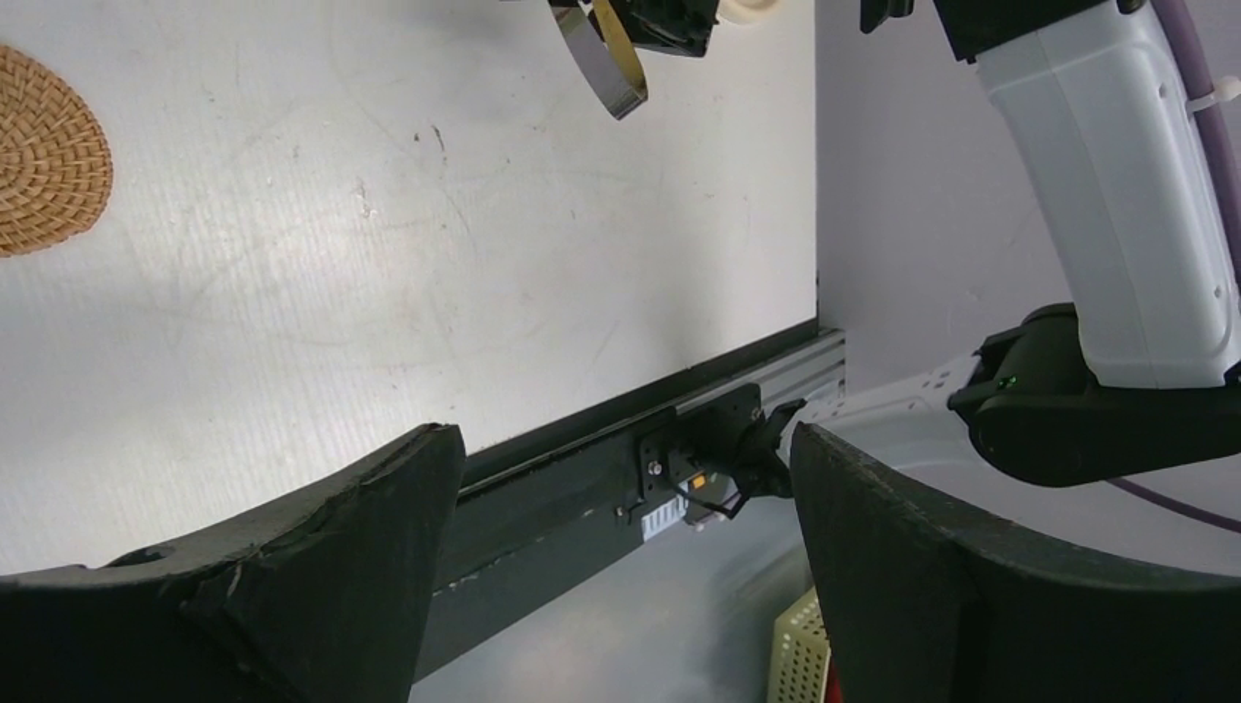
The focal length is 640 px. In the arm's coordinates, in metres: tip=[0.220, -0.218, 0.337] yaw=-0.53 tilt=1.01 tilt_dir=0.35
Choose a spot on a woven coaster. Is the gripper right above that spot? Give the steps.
Woven coaster: at (53, 145)
Going straight down, the gripper lands at: (240, 325)
Gap right in the image: about -0.073 m
Gap up in the image: about 0.093 m
Image right, in the arm's axes = (cos(yaw), sin(yaw)) = (cos(-0.53), sin(-0.53)) = (0.863, -0.506)
Image up, in the arm's axes = (-sin(yaw), cos(yaw)) = (0.506, 0.863)
Move = gap right * image right + gap up * image up = -0.073 * (0.863, -0.506) + 0.093 * (0.506, 0.863) = (-0.016, 0.117) m
Goal = tip + move = (0.220, -0.218) + (-0.016, 0.117) = (0.204, -0.101) m
Length of the move = sqrt((-0.016)^2 + 0.117^2) = 0.118 m
Lined up (within 0.02 m)? 0.118 >= 0.02, so no
